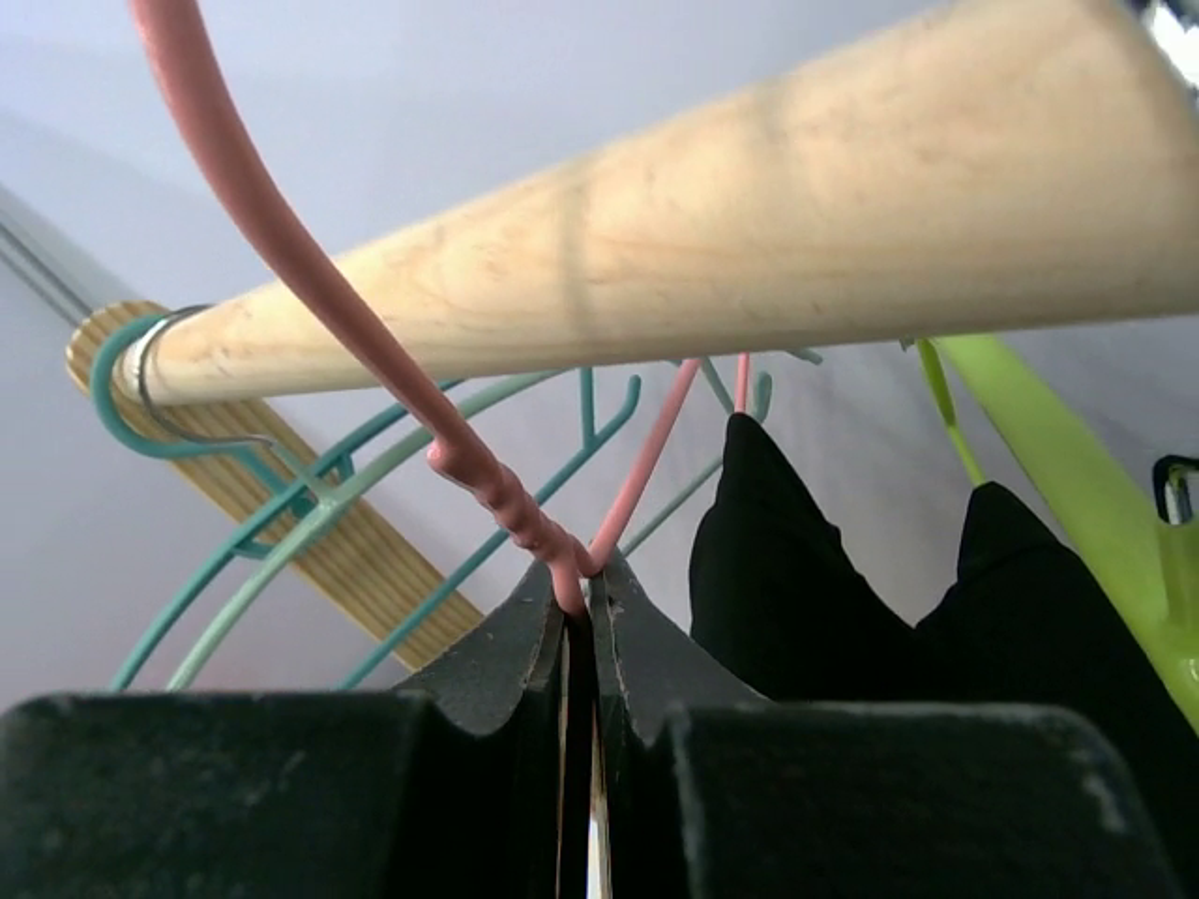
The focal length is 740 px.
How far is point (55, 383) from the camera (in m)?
0.77
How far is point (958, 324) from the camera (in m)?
0.07
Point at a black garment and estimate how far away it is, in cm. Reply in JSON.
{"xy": [1025, 628], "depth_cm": 22.4}
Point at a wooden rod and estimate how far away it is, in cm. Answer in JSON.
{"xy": [984, 167], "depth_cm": 5.5}
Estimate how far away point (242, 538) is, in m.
0.31
